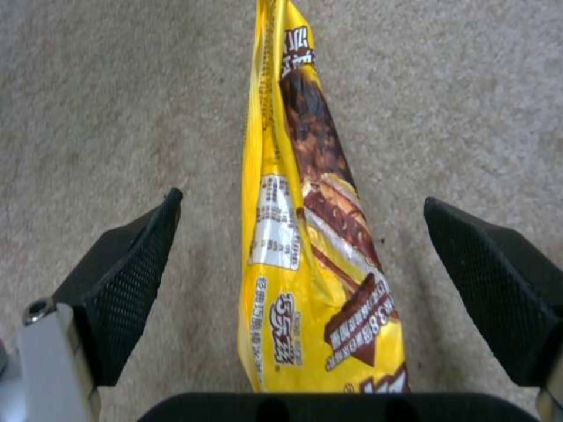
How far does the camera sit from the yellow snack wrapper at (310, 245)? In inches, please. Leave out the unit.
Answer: 4.9
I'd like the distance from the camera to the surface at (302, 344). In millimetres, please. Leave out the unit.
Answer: 119
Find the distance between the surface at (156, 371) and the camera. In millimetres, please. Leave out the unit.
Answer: 146
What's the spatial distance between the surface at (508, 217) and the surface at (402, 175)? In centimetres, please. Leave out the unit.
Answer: 5.2
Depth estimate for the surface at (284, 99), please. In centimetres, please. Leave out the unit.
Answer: 13.2
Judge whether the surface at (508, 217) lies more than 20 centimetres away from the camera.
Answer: No.
